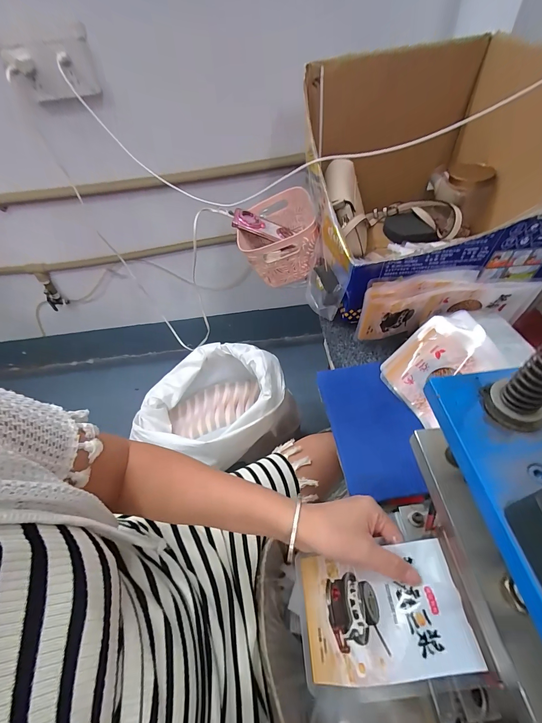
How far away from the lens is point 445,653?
0.25 m

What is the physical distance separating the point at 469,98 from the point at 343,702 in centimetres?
107.4

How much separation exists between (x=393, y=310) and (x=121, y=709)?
1.660ft

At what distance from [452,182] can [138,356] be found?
1340 millimetres

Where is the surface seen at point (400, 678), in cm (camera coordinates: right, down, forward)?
(10.5, 25.6, 24.4)

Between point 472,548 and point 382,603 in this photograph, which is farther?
point 382,603

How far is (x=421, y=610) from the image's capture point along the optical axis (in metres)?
0.27

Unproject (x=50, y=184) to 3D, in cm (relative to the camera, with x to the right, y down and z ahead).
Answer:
(-59.7, -48.0, 82.0)

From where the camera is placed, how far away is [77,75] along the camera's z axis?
27.61 inches

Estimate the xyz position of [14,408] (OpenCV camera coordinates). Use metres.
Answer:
(-0.194, 0.036, 0.229)

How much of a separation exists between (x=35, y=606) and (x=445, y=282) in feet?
1.81

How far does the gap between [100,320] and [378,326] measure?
1.16 metres

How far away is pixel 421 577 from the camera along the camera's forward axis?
283mm

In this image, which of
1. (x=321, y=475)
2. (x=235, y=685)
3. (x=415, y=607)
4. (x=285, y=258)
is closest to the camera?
(x=415, y=607)

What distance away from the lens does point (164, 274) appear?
1.12 metres

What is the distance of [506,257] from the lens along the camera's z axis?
468 mm

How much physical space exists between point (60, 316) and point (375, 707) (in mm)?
1398

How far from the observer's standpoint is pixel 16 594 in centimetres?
16.4

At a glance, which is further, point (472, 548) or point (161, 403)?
point (161, 403)

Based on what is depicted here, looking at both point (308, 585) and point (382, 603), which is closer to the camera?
point (382, 603)

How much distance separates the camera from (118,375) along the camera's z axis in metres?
1.39

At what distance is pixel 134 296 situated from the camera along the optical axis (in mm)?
1176

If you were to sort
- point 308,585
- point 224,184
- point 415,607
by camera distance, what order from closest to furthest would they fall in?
1. point 415,607
2. point 308,585
3. point 224,184
